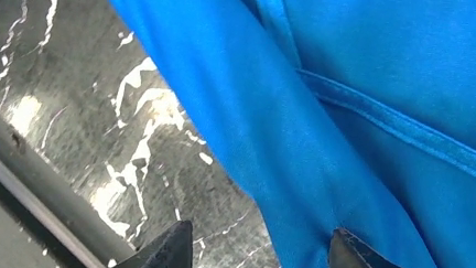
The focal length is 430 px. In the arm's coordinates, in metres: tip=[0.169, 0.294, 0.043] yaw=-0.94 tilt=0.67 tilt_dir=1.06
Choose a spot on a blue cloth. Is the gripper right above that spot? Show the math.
Blue cloth: pixel (392, 76)
Where the gripper would land: (259, 233)
Error right in the image ≈ 0.041 m
Error up in the image ≈ 0.053 m
Image right, in the arm's axes = (cos(yaw), sin(yaw)) = (cos(-0.94), sin(-0.94)) = (0.590, -0.808)
Image up, in the arm's axes = (-sin(yaw), cos(yaw)) = (0.808, 0.590)
Move = error right × image right + error up × image up = 0.041 × (0.590, -0.808) + 0.053 × (0.808, 0.590) = (0.067, -0.002) m
New position = tip + move = (0.169, 0.294) + (0.067, -0.002) = (0.236, 0.292) m
Distance to move = √(0.067² + (-0.002)²) = 0.067 m
Lined up (within 0.02 m)? 0.067 ≥ 0.02, so no
